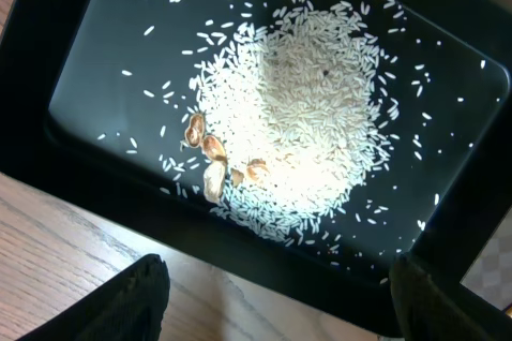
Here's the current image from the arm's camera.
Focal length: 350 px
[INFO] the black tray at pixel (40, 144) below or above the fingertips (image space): above
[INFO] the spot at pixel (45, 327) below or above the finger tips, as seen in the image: below
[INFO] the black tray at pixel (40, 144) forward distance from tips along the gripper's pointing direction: 4.4 in
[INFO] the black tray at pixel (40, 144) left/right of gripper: left
